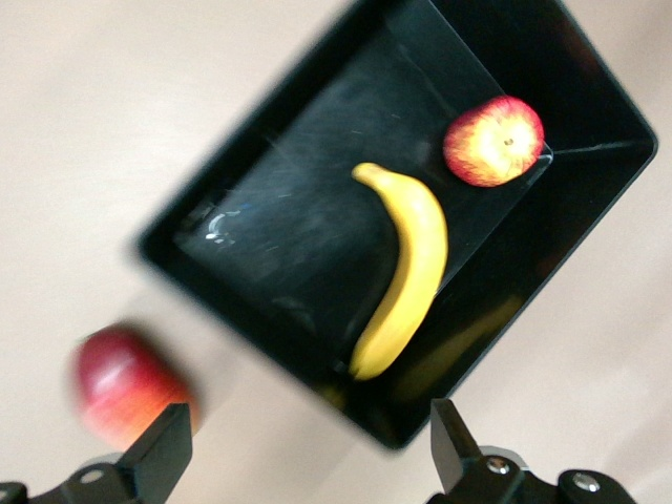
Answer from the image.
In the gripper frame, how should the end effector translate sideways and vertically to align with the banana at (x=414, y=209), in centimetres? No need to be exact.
The gripper should go 7 centimetres to the right and 9 centimetres up.

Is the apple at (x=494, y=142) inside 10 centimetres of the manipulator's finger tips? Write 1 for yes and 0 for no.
0

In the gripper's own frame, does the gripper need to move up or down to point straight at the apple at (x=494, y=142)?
In the end effector's frame, pointing straight at the apple at (x=494, y=142) requires the gripper to move up.

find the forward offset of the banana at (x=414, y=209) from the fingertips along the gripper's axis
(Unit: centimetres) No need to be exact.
Still 19 centimetres.

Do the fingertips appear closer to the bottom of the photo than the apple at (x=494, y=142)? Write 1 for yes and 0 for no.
1.

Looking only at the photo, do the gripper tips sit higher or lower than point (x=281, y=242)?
In the photo, the gripper tips appear lower than point (x=281, y=242).

